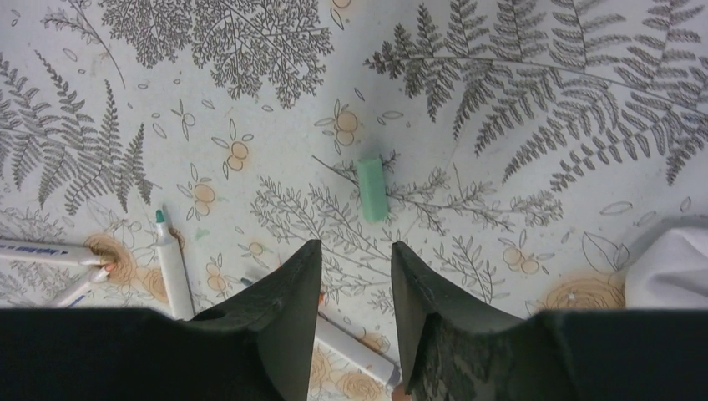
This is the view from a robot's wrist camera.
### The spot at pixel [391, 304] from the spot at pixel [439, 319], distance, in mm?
Approximately 142 millimeters.

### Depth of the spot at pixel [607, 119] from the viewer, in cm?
I'd say 15 centimeters.

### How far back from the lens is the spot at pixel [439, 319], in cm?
Its depth is about 7 centimeters.

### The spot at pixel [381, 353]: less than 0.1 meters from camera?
no

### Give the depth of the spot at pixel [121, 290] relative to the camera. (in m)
Approximately 0.25 meters.

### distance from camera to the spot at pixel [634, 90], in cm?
Estimated at 14 centimeters.

